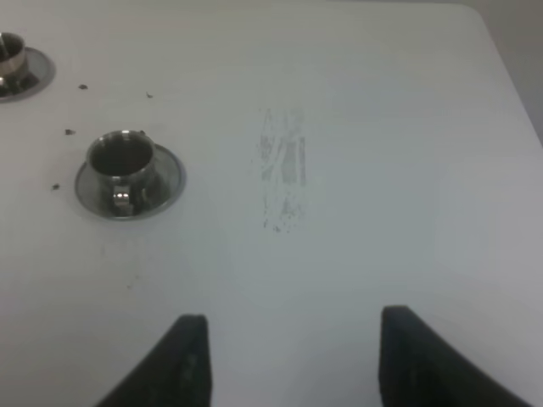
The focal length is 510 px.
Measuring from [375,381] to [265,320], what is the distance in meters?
0.088

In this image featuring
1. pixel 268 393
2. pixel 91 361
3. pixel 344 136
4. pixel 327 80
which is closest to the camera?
pixel 91 361

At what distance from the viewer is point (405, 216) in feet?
1.462

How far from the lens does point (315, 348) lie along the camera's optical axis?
1.208ft

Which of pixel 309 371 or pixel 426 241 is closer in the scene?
pixel 309 371

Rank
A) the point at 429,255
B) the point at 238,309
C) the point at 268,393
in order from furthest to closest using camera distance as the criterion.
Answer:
the point at 429,255 > the point at 238,309 > the point at 268,393

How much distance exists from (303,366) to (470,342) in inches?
4.85

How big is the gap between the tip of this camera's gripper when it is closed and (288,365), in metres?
0.253

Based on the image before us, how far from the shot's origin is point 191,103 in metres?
0.538

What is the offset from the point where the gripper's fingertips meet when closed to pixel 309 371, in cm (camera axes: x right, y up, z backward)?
(2.3, -8.4, -23.7)

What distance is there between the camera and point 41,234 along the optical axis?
42.7cm

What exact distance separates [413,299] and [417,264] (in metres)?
0.033

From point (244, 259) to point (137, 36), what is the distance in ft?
1.139

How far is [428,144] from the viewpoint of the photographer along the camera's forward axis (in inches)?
19.85

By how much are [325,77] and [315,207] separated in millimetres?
188

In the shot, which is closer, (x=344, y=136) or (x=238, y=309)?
(x=238, y=309)

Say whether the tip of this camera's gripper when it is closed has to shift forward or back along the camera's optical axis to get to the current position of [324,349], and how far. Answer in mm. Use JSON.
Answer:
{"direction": "forward", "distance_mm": 248}

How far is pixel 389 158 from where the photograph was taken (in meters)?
0.492

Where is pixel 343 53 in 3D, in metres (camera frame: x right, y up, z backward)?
(0.086, 0.179, -0.600)

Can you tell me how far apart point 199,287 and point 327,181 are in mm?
156

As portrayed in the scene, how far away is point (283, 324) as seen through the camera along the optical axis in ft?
1.244

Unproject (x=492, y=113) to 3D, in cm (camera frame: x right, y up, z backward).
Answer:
(23.1, 9.7, -53.6)

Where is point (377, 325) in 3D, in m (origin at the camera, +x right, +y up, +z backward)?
(0.080, -0.087, -0.379)

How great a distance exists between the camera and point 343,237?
43.0 centimetres

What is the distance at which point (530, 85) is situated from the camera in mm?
581

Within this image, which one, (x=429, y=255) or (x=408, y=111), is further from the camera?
(x=408, y=111)

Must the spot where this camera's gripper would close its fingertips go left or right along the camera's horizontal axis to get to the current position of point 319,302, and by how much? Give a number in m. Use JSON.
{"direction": "right", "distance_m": 0.033}
